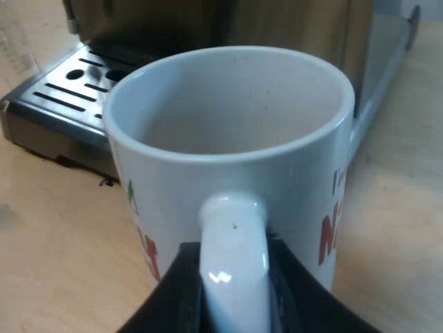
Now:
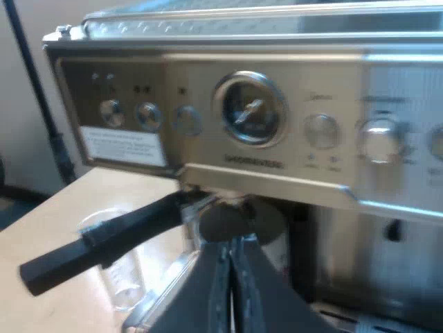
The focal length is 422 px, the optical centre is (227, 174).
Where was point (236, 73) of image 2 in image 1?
out of view
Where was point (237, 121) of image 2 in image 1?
out of view
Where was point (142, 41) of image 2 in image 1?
out of view
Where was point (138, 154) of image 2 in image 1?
out of view
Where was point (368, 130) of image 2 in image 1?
out of view
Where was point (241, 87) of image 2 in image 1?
out of view
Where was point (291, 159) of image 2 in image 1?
out of view
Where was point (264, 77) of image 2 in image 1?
out of view
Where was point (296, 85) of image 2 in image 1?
out of view
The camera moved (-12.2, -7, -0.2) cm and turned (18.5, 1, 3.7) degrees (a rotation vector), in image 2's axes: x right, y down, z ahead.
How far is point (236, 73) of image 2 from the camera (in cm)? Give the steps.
Same point in image 1: out of view, so can't triangulate
Estimated depth ≈ 24.0 cm
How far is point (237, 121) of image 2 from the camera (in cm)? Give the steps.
Same point in image 1: out of view, so can't triangulate
Estimated depth ≈ 25.7 cm
